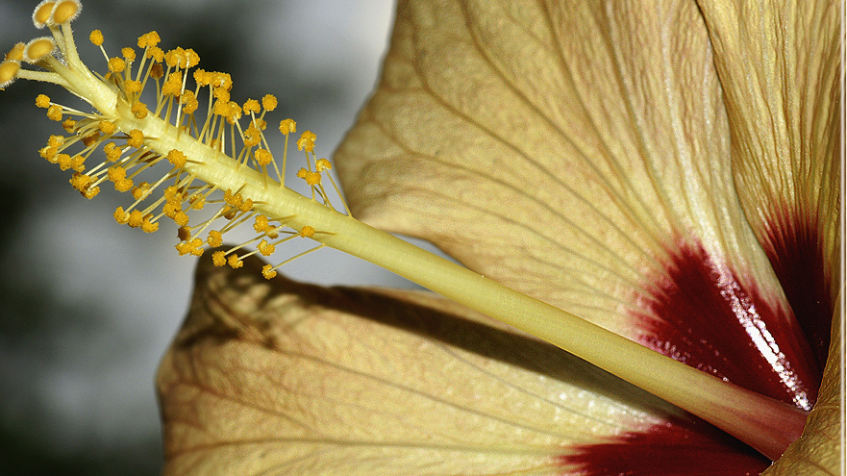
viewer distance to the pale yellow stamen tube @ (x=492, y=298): 0.11 meters
